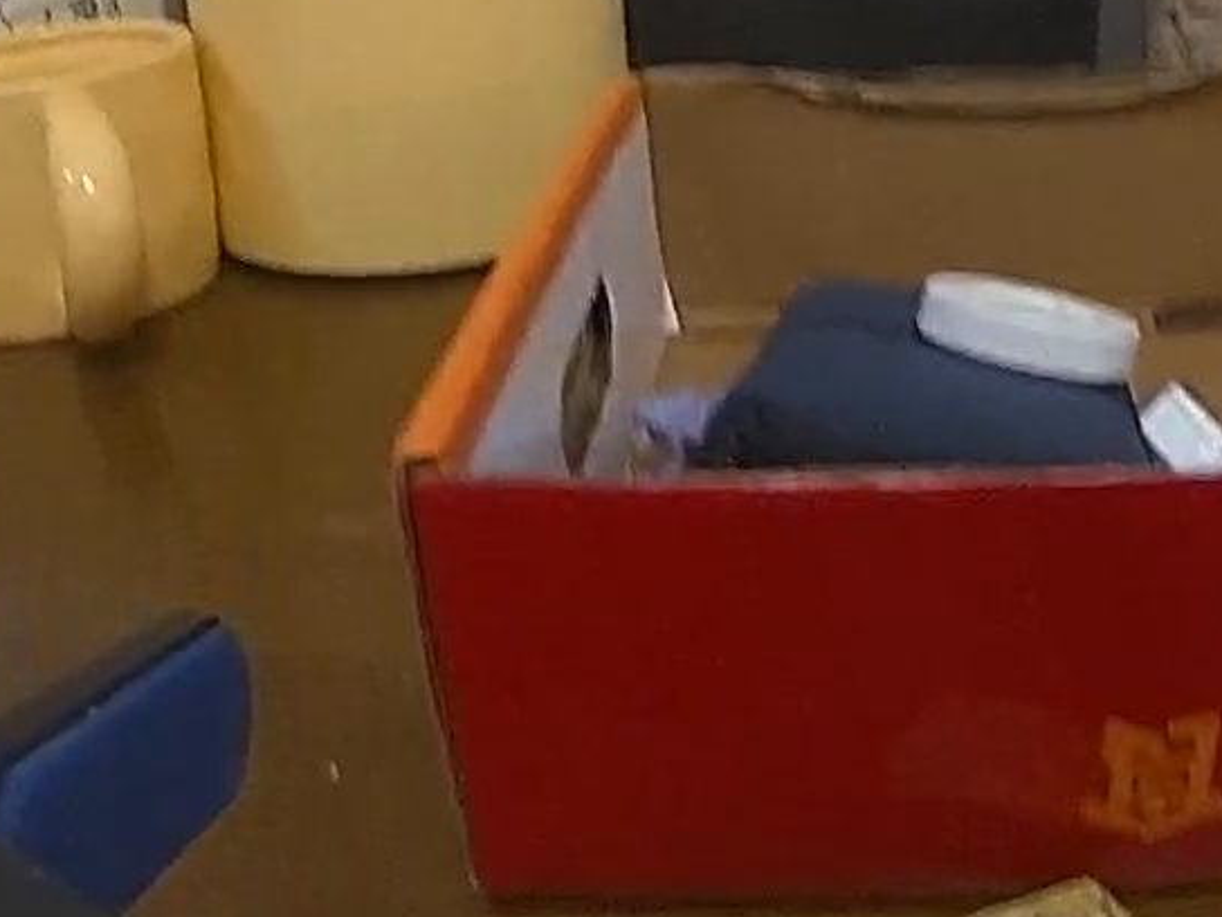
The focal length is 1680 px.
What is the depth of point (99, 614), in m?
0.309
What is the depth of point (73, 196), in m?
0.405
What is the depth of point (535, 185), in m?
0.503
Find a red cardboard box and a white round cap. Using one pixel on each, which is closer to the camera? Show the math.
Red cardboard box: pixel (715, 682), depth ~ 21.0 cm
White round cap: pixel (991, 318), depth ~ 29.0 cm
Compare the depths: 21.0 < 29.0
Closer: red cardboard box
